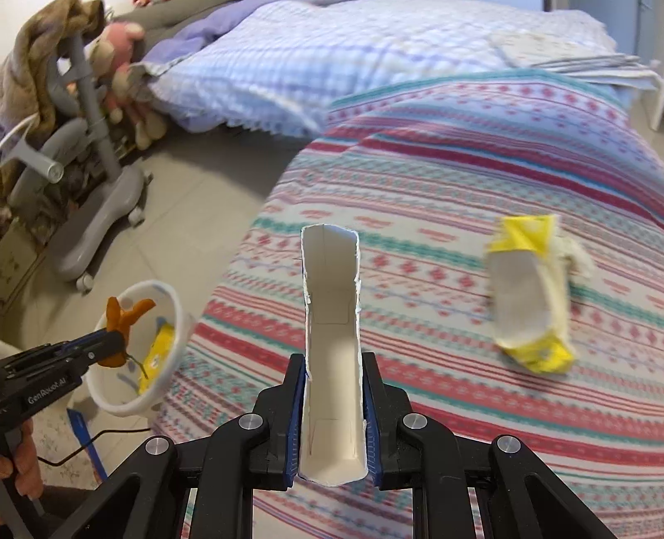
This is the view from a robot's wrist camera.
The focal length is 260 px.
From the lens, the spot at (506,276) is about 17 cm away.
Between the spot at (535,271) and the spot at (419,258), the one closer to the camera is the spot at (535,271).
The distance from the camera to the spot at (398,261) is 25 cm.
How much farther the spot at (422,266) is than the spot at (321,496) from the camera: 8 cm.
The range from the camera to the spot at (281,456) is 6 cm.
